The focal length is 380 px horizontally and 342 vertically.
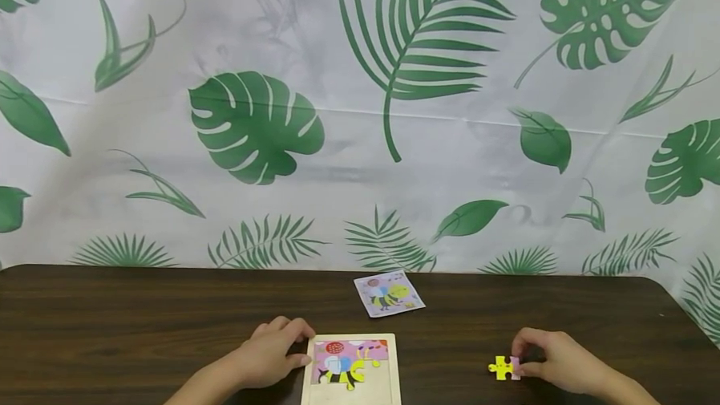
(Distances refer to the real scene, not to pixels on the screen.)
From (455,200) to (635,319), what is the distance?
356 mm

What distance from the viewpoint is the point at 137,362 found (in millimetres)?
447

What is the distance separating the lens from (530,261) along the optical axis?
1.964 feet

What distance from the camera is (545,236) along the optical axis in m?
0.569

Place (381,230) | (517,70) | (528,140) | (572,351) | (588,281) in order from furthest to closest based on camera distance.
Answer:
(588,281) → (381,230) → (528,140) → (517,70) → (572,351)

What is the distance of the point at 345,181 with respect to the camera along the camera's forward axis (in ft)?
1.675

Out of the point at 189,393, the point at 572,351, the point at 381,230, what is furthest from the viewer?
the point at 381,230

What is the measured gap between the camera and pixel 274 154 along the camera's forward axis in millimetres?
487

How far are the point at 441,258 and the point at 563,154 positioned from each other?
0.243m

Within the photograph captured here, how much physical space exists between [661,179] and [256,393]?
2.090 feet

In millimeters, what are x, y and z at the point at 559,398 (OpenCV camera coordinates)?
(241, 263, 416)

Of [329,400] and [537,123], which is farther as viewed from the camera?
[537,123]

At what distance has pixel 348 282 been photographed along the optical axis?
1.876 feet

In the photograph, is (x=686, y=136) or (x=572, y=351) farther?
(x=686, y=136)

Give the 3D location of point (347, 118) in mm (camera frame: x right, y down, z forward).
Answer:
(-12, -107, 461)

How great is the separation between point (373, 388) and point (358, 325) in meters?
0.098

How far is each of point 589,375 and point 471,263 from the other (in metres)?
0.268

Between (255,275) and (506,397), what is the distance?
39.4 cm

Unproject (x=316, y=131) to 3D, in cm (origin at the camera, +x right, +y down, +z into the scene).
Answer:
(-4.9, -9.1, 47.0)

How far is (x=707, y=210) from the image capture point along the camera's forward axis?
1.739 feet

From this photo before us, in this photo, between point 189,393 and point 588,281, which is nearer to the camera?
point 189,393

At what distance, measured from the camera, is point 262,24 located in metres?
0.417

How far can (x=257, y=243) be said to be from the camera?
56.5cm
